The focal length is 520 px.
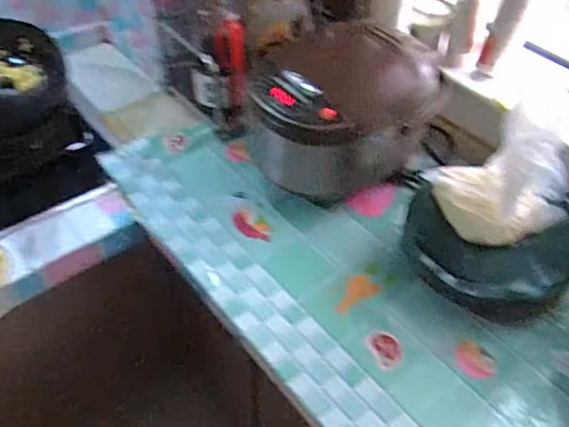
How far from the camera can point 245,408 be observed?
1412 mm

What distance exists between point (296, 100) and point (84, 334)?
91.4 centimetres

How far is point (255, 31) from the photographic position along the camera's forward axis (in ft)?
3.525

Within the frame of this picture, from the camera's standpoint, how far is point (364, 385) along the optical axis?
0.749 meters

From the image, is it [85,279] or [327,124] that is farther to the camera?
[85,279]

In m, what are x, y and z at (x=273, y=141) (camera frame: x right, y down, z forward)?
(-0.018, -0.122, 0.888)

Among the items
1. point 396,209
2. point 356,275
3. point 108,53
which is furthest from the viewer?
point 108,53

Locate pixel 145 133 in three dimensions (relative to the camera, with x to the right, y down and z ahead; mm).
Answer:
(-298, -172, 1140)

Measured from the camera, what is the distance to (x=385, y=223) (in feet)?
3.131

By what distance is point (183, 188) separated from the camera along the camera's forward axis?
1.015 meters

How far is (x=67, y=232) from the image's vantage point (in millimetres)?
950

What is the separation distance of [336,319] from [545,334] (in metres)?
0.327

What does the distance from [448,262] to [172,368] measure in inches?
34.03

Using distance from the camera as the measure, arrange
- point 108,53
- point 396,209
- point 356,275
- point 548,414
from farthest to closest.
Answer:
point 108,53
point 396,209
point 356,275
point 548,414

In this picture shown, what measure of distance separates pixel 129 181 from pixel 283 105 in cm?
36.6

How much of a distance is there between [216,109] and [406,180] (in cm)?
40.9

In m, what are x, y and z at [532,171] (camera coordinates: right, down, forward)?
(0.337, -0.057, 0.697)

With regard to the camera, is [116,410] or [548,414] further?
[116,410]

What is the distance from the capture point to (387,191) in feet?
3.216

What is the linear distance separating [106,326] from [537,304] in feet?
3.485

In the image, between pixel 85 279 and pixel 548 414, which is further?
pixel 85 279

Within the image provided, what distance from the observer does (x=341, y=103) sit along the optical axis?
40.33 inches

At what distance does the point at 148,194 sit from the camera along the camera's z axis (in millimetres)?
1005
